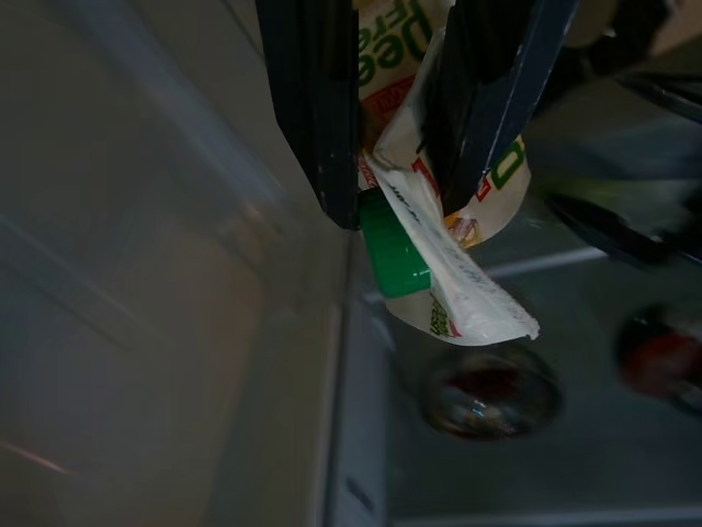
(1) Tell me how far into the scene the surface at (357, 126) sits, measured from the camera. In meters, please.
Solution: The camera is 0.079 meters from the surface at (357, 126).
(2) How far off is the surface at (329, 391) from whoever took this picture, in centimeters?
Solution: Approximately 28.7 centimeters.
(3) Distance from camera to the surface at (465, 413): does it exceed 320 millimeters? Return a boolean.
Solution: true
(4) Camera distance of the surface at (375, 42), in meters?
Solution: Depth: 0.108 meters.
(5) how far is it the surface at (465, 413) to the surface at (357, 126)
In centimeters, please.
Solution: It's about 47.1 centimeters.
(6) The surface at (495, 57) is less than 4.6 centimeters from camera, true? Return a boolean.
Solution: false
